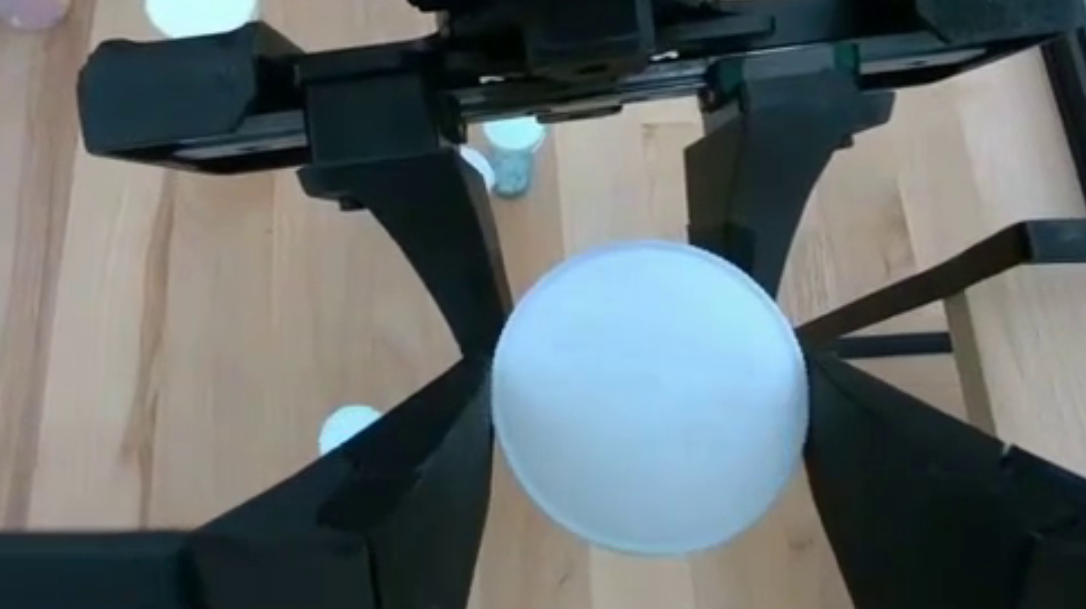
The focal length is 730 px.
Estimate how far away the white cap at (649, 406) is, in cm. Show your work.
Actual size ≈ 4.4 cm
Endpoints: (649, 241), (649, 553)
Apparent size = 553 − 241 = 312 px
Distance from the camera = focal length × actual size ÷ apparent size = 730 × 4.4 ÷ 312 = 10.3 cm
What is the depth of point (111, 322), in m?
0.328
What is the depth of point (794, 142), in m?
0.137
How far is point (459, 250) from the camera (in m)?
0.141
